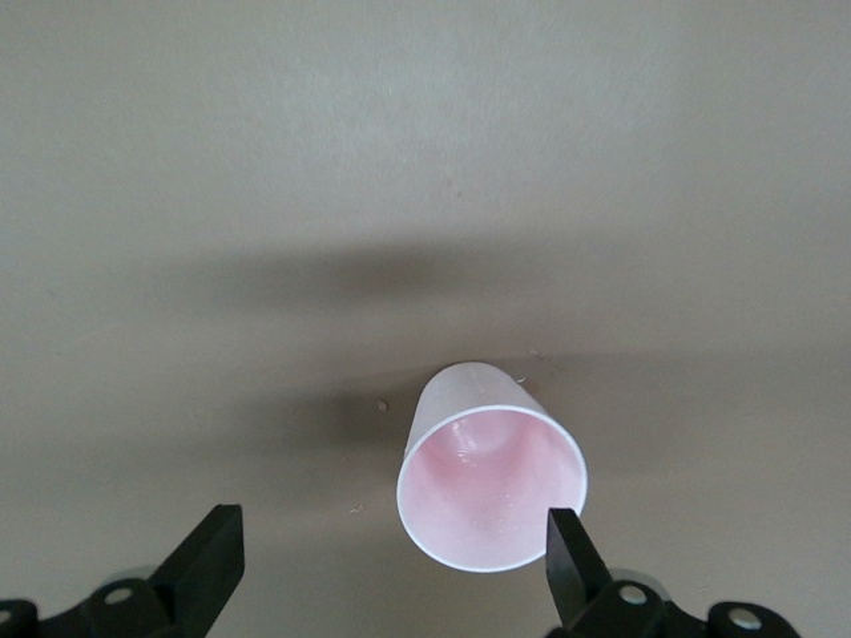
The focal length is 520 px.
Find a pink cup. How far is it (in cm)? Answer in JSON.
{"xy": [488, 464], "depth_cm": 27.5}
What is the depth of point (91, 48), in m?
0.230
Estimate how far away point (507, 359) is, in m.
0.279
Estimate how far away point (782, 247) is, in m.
0.273
